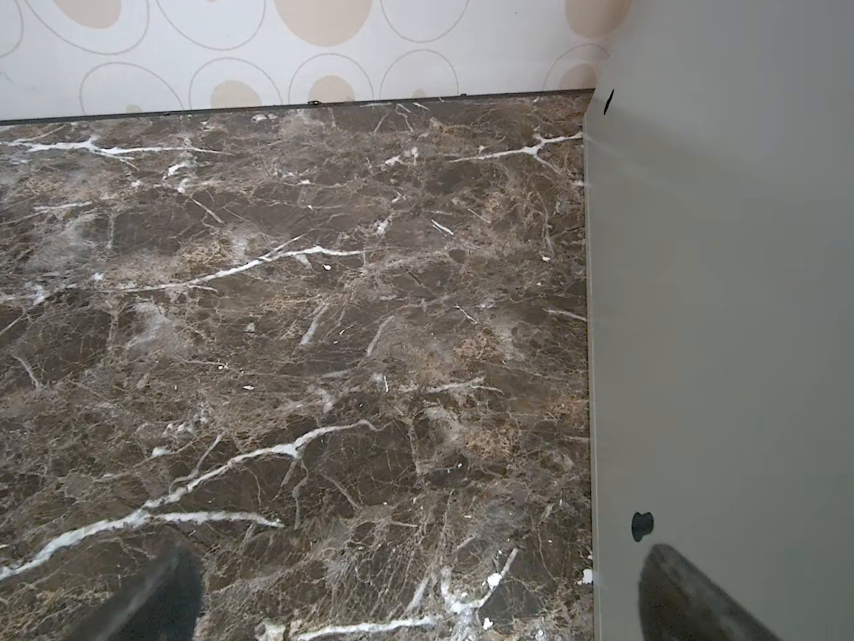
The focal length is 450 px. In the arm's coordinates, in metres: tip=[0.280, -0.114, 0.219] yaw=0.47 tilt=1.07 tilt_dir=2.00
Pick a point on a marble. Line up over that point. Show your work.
Marble: pixel (230, 335)
Spot straight below the gripper: (382, 622)
Gap right in the image ≈ -0.129 m
Gap up in the image ≈ 0.182 m
Image right, in the arm's axes = (cos(yaw), sin(yaw)) = (cos(0.47), sin(0.47)) = (0.892, 0.453)
Image up, in the arm's axes = (-sin(yaw), cos(yaw)) = (-0.453, 0.892)
Move = gap right × image right + gap up × image up = -0.129 × (0.892, 0.453) + 0.182 × (-0.453, 0.892) = (-0.198, 0.104) m
New position = tip + move = (0.280, -0.114) + (-0.198, 0.104) = (0.082, -0.010) m
Distance to move = √((-0.198)² + 0.104²) = 0.224 m
Lined up to begin with (within 0.02 m)? 0.224 ≥ 0.02, so no
